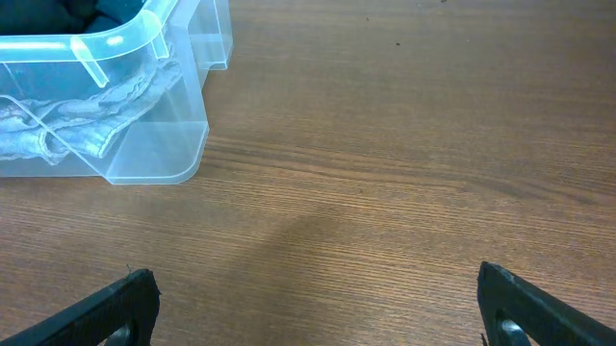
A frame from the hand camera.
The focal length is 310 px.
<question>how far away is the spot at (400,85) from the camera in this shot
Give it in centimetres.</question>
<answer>35.0</answer>
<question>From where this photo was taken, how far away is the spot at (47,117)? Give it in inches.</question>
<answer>8.8</answer>
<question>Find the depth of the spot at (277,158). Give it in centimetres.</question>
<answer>28.7</answer>
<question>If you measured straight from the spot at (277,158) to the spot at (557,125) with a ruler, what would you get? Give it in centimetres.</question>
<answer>27.5</answer>
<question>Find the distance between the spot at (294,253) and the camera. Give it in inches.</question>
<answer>9.0</answer>
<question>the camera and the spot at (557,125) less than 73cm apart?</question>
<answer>yep</answer>
